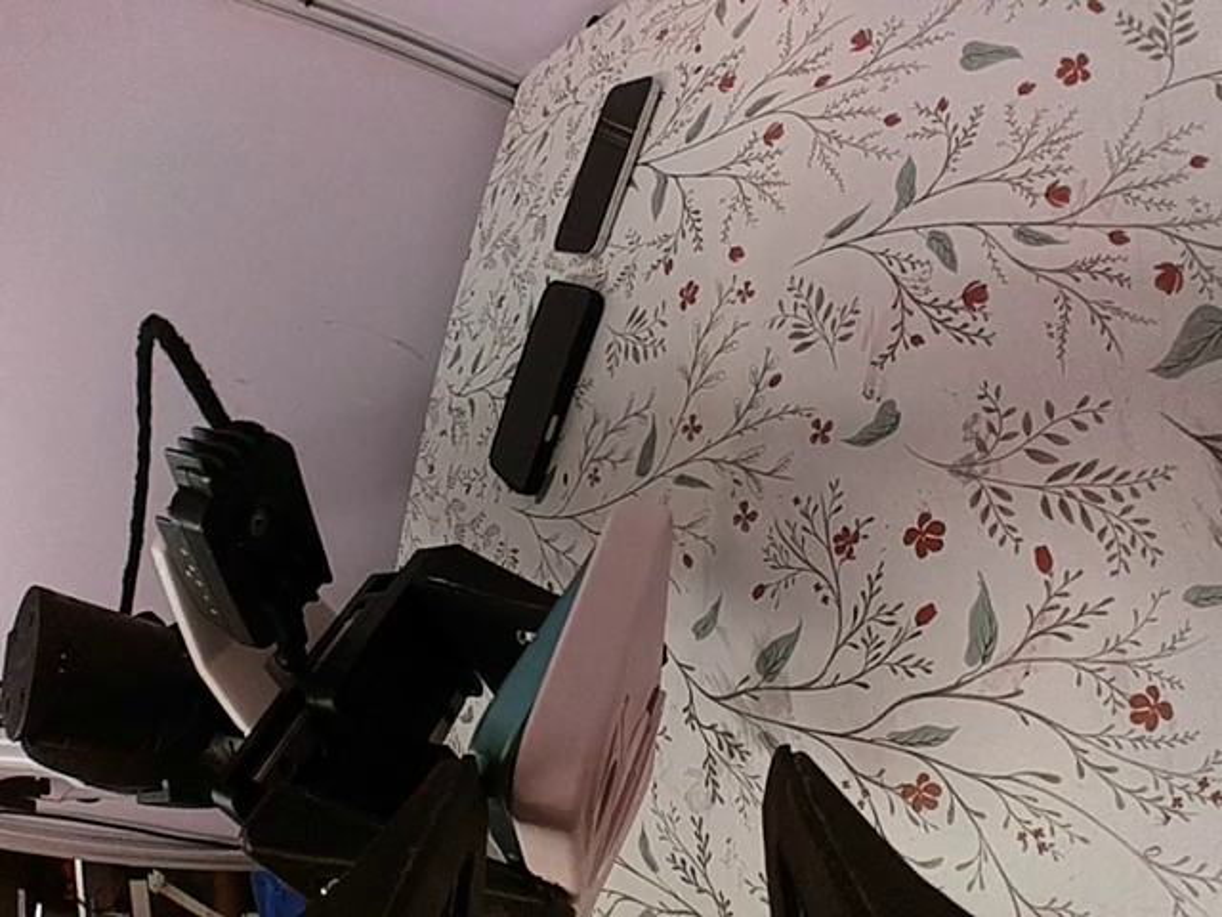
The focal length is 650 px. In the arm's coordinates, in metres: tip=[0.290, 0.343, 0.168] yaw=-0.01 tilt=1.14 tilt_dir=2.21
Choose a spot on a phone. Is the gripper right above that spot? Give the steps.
Phone: at (600, 186)
Spot straight below the gripper: (623, 788)
Error right in the picture ≈ -0.199 m
Error up in the picture ≈ 0.363 m
Picture right, in the arm's axes = (cos(yaw), sin(yaw)) = (cos(-0.01), sin(-0.01)) = (1.000, -0.010)
Picture up, in the arm's axes = (-sin(yaw), cos(yaw)) = (0.010, 1.000)
Move = error right × picture right + error up × picture up = -0.199 × (1.000, -0.010) + 0.363 × (0.010, 1.000) = (-0.195, 0.365) m
Target = tip + move = (0.290, 0.343) + (-0.195, 0.365) = (0.095, 0.708) m
Length of the move = √((-0.195)² + 0.365²) = 0.414 m
Lined up (within 0.02 m)? 0.414 ≥ 0.02, so no
